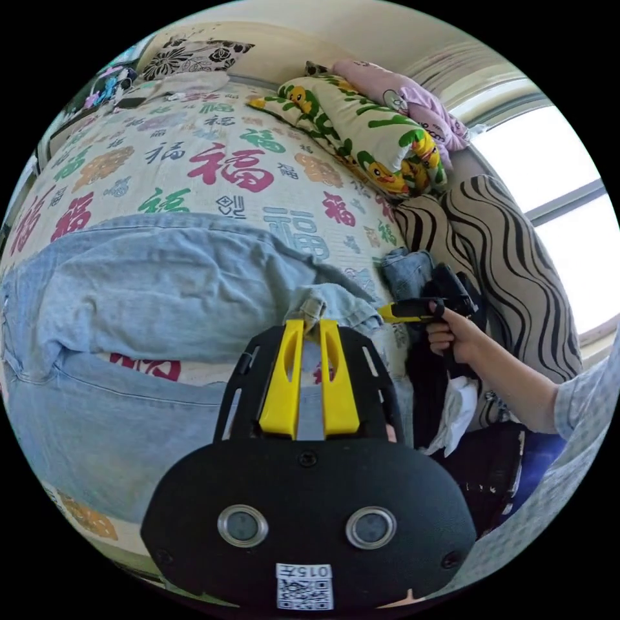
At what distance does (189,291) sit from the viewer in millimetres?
221

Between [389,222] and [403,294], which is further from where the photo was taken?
[389,222]

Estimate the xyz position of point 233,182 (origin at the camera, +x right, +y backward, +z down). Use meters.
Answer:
(-0.174, -0.315, -0.296)

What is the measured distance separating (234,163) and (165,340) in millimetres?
436

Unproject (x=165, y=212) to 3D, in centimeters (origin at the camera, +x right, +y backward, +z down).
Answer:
(-25.7, -22.2, -18.0)

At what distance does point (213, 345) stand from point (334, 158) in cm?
90.7

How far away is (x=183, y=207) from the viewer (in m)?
0.24

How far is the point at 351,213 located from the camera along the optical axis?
53.0cm

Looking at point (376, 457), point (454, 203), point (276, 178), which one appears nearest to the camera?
point (376, 457)

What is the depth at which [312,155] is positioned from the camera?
1.789ft

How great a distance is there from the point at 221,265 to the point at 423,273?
57.6 cm

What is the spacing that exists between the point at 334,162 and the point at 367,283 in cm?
62.8

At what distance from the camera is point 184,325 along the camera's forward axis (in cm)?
20.8

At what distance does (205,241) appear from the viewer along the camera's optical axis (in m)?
0.24

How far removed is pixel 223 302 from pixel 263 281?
73 millimetres

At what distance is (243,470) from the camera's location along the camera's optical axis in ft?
0.14

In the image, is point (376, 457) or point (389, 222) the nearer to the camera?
point (376, 457)

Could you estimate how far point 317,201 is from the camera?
0.45 metres

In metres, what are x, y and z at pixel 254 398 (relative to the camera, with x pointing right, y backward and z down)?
(-0.024, -0.070, 0.035)

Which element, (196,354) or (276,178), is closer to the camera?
(196,354)

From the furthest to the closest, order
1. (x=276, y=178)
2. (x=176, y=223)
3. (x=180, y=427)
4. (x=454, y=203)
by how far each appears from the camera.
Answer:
(x=454, y=203), (x=276, y=178), (x=176, y=223), (x=180, y=427)

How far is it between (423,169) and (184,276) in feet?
3.52

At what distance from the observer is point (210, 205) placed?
274 millimetres
